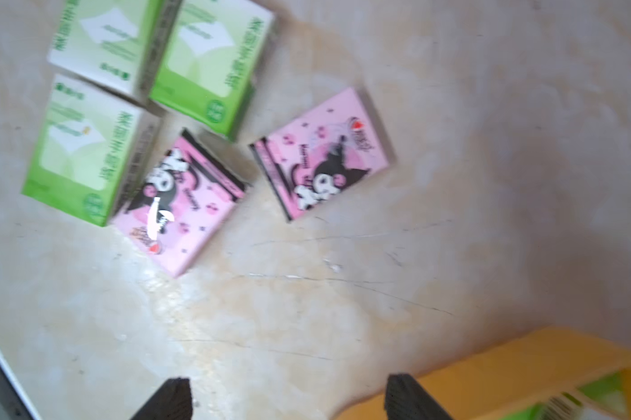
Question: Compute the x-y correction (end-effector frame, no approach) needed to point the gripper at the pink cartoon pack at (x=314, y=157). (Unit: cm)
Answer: The move is 1.8 cm to the right and 4.0 cm up.

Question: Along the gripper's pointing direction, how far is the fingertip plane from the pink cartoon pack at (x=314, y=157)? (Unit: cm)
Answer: It's 12.8 cm.

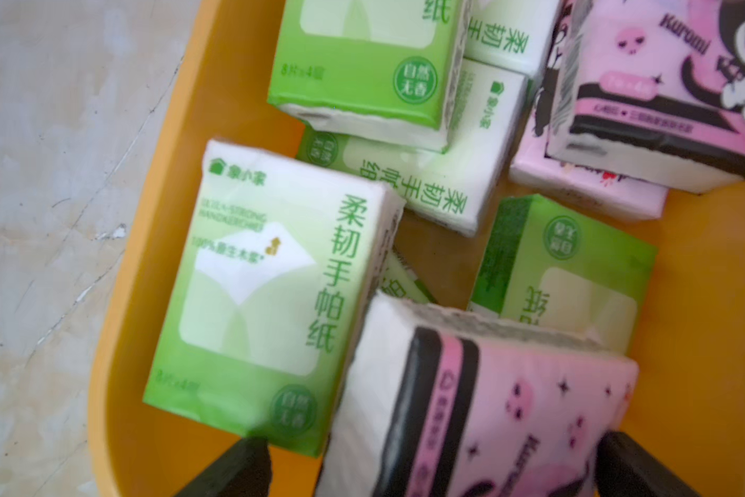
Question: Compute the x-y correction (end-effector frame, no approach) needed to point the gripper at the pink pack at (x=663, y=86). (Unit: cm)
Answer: The move is 6.3 cm to the right and 8.5 cm up.

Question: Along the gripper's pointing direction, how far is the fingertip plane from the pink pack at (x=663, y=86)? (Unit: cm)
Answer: It's 4.3 cm.

